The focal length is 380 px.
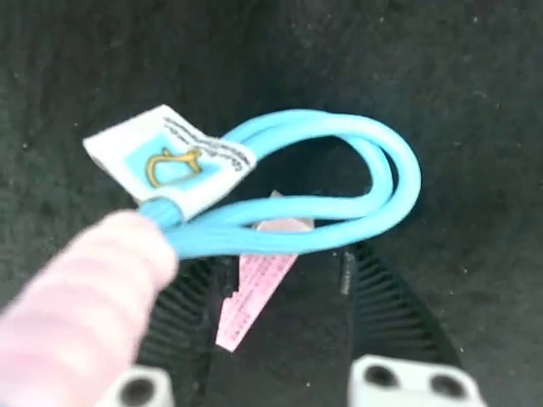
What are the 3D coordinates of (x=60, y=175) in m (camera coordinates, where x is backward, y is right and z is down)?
(-0.135, -0.072, -0.008)

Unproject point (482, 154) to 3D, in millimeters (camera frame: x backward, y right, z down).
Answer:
(-124, 69, -14)

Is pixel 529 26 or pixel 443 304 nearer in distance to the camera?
pixel 529 26

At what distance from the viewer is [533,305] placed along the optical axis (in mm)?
150

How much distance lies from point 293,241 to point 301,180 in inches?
1.31

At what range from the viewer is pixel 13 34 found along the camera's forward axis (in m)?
0.115

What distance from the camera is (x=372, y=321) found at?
9.3 cm

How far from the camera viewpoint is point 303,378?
17.3cm

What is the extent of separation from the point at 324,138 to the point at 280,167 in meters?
0.017

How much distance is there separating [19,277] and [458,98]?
0.570 feet

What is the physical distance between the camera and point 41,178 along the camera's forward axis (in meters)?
0.135

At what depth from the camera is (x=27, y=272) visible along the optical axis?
0.507 feet

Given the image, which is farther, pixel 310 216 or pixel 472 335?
pixel 472 335

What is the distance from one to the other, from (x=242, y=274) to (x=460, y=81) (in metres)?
0.090

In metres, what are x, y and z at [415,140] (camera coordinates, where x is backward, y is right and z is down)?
(-0.124, 0.048, -0.019)

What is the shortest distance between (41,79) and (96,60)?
2.0cm

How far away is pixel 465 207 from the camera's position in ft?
0.435

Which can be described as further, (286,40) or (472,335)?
(472,335)

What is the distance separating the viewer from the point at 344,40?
0.112m

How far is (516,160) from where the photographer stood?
0.125 m

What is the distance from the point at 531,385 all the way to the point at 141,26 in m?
0.212
